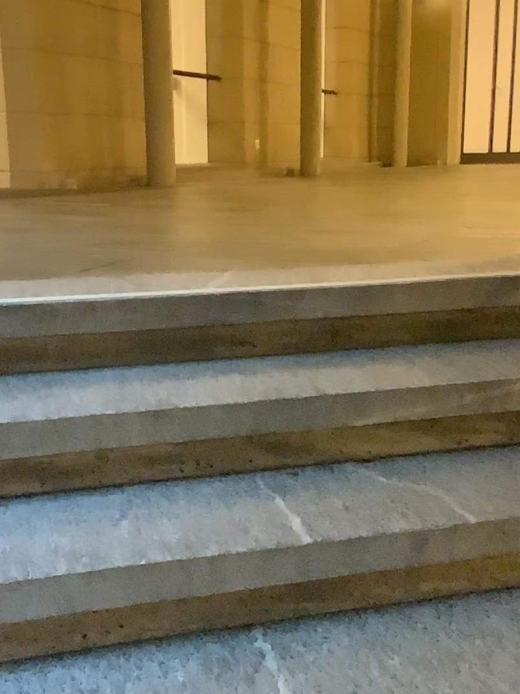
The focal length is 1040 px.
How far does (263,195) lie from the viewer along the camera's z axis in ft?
16.2

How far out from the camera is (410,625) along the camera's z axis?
1.67 meters

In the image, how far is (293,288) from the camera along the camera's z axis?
7.45ft

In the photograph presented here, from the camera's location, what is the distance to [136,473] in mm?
1872

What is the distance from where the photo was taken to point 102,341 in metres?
2.14

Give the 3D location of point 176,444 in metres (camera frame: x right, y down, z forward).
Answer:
(-0.15, 0.18, 1.89)

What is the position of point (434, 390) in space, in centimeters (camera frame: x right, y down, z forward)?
(34, 9, 204)

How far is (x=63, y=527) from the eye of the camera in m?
1.68

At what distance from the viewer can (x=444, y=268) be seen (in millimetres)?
2518

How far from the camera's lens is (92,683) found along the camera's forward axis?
1.48 m

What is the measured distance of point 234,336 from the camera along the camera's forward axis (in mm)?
2232

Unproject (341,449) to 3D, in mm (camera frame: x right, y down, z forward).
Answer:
(157, 197, 1992)
